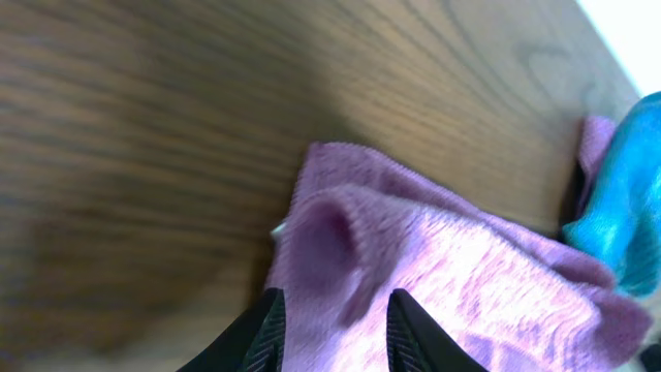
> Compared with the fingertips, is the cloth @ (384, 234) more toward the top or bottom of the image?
top
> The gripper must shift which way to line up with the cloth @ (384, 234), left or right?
right
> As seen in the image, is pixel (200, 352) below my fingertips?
yes
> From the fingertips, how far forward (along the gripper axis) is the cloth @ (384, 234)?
4.2 centimetres
